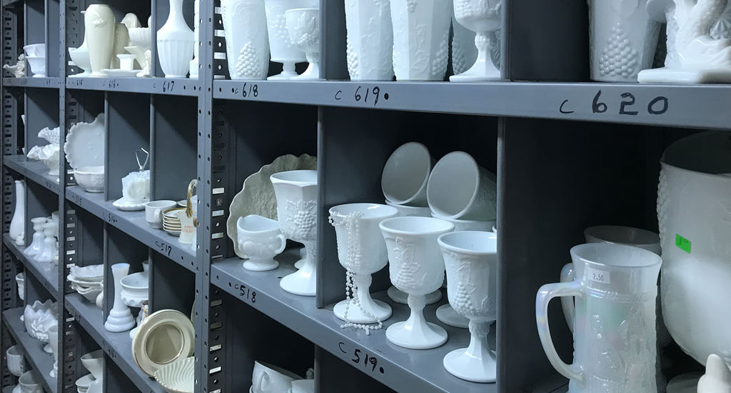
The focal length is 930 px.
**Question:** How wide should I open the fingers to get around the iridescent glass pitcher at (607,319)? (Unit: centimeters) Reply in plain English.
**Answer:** Side to side, the width of the iridescent glass pitcher at (607,319) is about 11.7 cm.

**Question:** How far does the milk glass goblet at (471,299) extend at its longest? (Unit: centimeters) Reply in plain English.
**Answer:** The maximum extent of the milk glass goblet at (471,299) is roughly 16.8 cm.

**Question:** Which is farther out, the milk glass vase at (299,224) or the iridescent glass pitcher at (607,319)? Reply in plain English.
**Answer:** As for the milk glass vase at (299,224) and the iridescent glass pitcher at (607,319), the farther away is the milk glass vase.

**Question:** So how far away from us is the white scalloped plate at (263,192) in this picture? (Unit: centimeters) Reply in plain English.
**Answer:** Measured from the camera, the white scalloped plate at (263,192) is 149.5 cm away.

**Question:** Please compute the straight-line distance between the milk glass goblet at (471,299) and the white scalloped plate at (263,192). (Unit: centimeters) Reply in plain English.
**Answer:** The vector from the milk glass goblet at (471,299) to the white scalloped plate at (263,192) has a length of 55.9 cm.

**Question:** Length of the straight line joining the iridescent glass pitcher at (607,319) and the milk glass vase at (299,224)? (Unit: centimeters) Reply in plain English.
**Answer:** The estimated distance from the milk glass vase at (299,224) to the iridescent glass pitcher at (607,319) is 51.7 cm.

